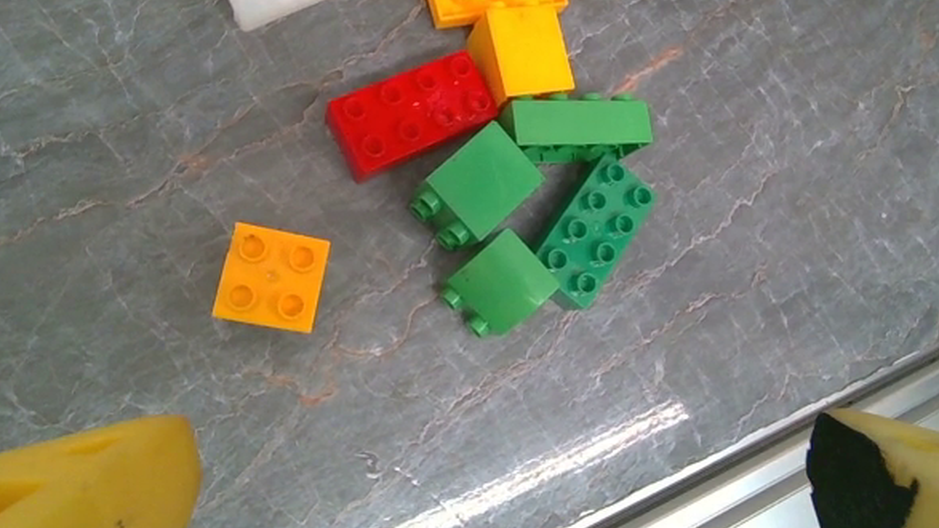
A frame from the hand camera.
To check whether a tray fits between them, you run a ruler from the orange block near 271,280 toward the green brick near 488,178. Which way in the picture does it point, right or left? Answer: right
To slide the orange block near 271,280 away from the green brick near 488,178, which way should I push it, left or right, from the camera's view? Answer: left
